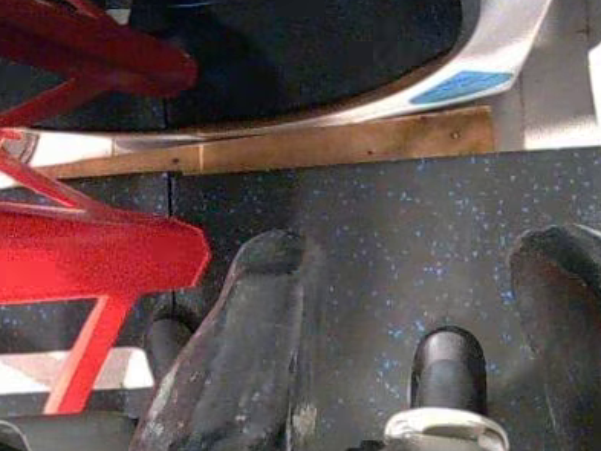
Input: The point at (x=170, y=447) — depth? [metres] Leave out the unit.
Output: 0.059
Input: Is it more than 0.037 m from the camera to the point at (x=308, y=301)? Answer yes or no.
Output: yes
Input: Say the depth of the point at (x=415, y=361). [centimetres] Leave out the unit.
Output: 62.8
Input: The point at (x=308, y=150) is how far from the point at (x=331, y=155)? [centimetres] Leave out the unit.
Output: 2.8
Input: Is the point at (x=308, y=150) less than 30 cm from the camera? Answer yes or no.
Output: no
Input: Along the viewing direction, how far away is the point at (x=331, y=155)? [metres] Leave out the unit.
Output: 0.691
